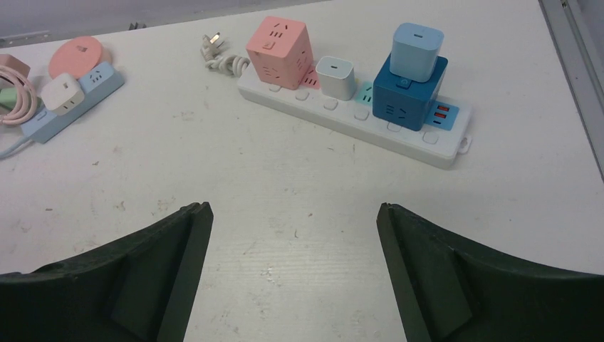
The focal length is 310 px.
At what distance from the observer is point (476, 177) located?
13.75 inches

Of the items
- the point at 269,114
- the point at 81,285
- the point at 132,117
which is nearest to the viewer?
the point at 81,285

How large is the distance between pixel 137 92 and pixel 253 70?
0.719 ft

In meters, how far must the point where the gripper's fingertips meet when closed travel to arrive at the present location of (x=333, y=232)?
0.219

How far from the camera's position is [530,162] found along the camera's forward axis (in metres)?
0.344

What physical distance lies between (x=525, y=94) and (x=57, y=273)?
46.8 centimetres

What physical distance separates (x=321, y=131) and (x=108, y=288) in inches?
14.19

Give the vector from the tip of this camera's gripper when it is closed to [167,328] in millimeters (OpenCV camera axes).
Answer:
(-41, 34, -48)

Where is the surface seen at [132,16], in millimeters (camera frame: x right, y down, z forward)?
(-339, -311, 618)

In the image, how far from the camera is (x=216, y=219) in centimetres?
39.4

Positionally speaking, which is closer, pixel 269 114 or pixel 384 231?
pixel 384 231

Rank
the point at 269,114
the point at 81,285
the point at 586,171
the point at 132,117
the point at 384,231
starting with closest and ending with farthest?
the point at 81,285 < the point at 384,231 < the point at 586,171 < the point at 269,114 < the point at 132,117

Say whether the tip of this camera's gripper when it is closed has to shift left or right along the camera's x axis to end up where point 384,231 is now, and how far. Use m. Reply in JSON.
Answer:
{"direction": "right", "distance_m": 0.042}

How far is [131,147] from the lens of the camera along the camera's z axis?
47.0 cm

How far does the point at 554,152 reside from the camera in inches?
13.49

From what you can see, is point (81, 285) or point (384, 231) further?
point (384, 231)

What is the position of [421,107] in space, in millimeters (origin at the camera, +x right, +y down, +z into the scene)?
(124, -65, 315)

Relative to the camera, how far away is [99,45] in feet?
1.763

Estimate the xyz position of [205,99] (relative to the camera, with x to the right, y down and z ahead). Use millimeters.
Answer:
(-146, -110, 478)

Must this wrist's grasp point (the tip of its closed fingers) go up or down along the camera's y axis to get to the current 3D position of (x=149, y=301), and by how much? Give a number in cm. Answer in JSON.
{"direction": "down", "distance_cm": 2.0}

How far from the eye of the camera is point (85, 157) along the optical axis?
481 millimetres

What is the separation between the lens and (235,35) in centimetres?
52.3

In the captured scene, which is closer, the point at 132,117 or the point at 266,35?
the point at 266,35

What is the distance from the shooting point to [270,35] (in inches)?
14.99

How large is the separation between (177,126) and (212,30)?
196 mm

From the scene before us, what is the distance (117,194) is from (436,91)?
438 millimetres

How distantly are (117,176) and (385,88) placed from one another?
0.393 metres
